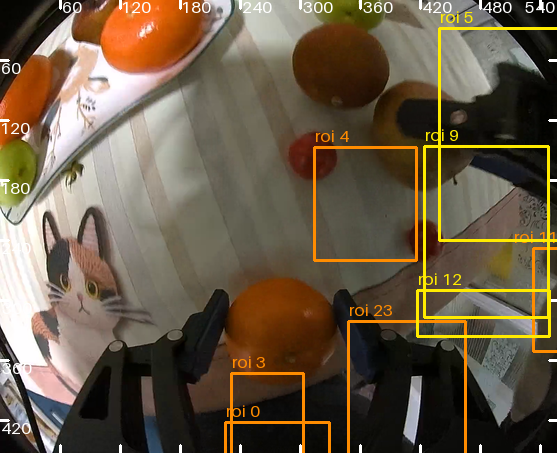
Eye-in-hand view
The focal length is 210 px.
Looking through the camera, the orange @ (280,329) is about 8.5 centimetres away.
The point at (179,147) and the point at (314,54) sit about 8.1 centimetres from each other.
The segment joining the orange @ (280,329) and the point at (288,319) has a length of 0.6 centimetres.
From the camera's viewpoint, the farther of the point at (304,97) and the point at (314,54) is the point at (304,97).
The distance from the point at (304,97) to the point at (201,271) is 11.3 centimetres.
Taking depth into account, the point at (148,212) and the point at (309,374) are 12.0 centimetres apart.
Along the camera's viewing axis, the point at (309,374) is 9.0 centimetres out.
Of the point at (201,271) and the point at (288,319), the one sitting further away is the point at (201,271).
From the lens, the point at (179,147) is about 9.7 centimetres away.
